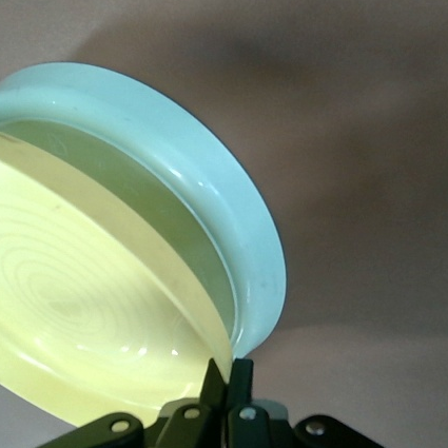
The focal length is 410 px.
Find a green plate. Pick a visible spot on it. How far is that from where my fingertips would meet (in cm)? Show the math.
Where the fingertips would meet: at (233, 383), depth ≈ 16.4 cm
Green plate: at (184, 159), depth ≈ 14.6 cm
Forward = object depth − fingertip depth = 14.6 − 16.4 = -1.8 cm
Right of the fingertips ≈ -1.6 cm
Down from the fingertips ≈ -8.7 cm
Total distance = √(forward² + right² + down²) = √((-1.8)² + (-1.6)² + (-8.7)²) = 9.0 cm
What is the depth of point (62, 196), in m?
0.107
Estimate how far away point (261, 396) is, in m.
0.247
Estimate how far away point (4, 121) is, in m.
0.154
